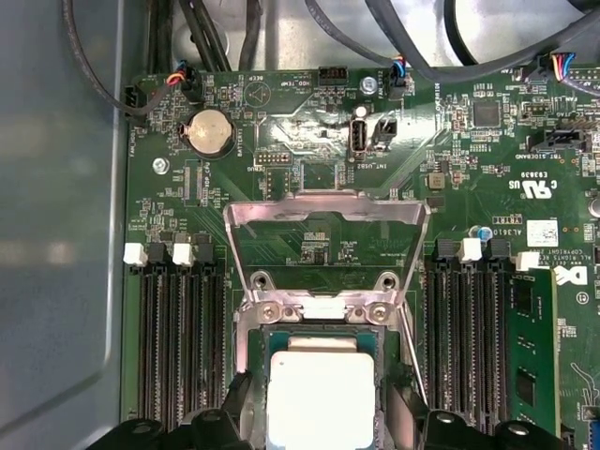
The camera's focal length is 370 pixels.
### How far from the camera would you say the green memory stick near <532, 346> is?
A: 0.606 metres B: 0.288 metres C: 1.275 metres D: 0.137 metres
D

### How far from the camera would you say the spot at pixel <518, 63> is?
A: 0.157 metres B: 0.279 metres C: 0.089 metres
A

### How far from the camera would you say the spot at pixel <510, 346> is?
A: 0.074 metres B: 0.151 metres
B

